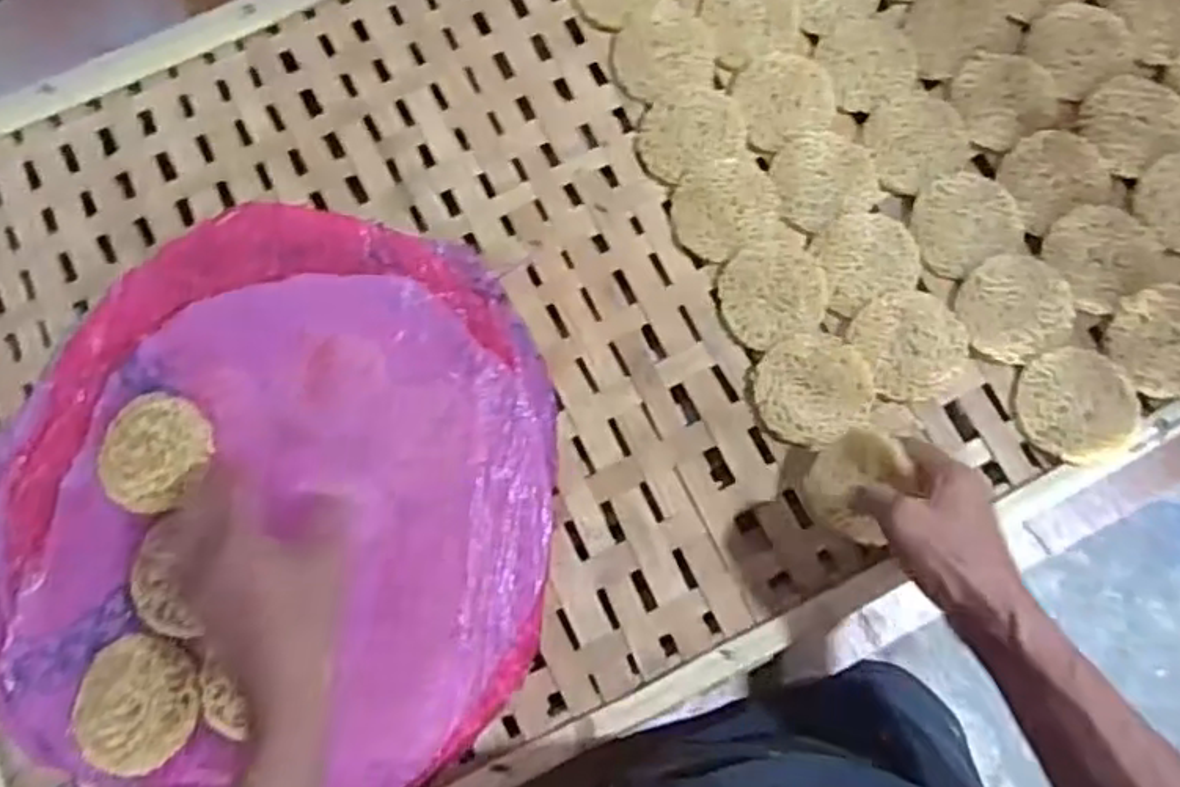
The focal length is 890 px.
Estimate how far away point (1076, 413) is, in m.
0.61
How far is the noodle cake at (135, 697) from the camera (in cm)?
56.4
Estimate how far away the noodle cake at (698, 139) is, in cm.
69.2
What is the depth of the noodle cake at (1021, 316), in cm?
64.0
